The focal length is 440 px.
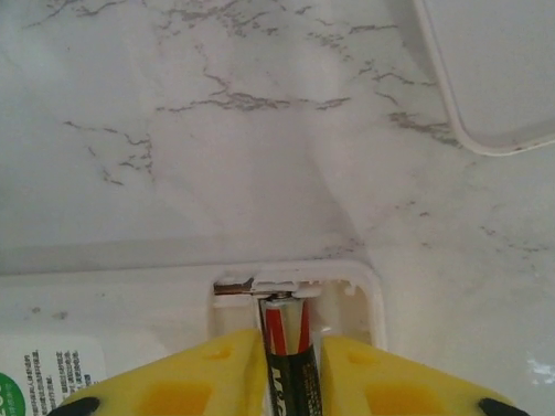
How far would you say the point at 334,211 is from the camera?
0.324 feet

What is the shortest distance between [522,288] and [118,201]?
0.098 m

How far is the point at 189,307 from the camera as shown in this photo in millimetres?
93

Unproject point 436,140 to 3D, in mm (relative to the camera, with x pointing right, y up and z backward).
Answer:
(34, 14, -90)

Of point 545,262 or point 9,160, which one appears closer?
point 545,262

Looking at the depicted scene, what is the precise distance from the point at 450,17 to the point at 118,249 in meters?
0.095

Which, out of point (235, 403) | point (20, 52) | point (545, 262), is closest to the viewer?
point (235, 403)

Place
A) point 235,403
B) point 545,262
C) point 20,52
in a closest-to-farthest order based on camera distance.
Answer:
1. point 235,403
2. point 545,262
3. point 20,52

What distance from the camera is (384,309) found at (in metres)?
0.098

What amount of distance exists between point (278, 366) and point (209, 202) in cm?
4.1

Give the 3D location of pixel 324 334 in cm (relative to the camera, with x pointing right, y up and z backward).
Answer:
(1.1, -2.9, -9.9)

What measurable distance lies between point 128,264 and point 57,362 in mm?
27

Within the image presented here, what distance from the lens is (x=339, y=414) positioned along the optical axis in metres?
0.067

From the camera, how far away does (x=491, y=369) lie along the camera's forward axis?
94 mm

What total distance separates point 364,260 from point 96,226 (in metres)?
0.071

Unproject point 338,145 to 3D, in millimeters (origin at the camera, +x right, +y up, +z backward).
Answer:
(14, 14, -96)

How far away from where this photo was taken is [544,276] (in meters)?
0.088

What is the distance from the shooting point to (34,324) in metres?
0.105

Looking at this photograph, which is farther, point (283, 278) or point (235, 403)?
point (283, 278)

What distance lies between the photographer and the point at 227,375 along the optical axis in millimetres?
72

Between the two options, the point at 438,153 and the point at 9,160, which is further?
the point at 9,160

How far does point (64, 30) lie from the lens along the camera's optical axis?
0.113m

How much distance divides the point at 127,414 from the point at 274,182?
0.057m
